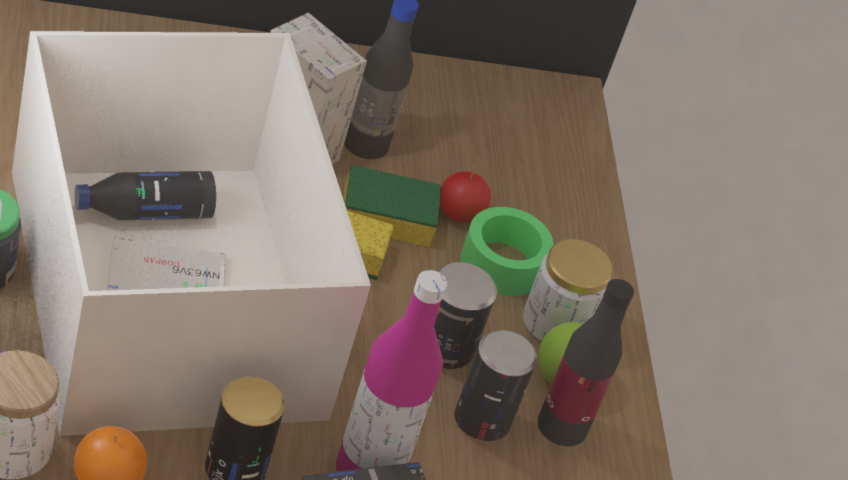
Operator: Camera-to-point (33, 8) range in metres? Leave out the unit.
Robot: 2.73
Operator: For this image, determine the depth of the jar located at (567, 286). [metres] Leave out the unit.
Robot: 2.44
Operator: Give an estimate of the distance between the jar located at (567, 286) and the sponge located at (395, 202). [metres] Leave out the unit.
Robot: 0.25
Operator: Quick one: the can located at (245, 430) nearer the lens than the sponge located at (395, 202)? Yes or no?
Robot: yes
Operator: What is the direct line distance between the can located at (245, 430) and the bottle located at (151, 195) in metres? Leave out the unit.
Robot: 0.40
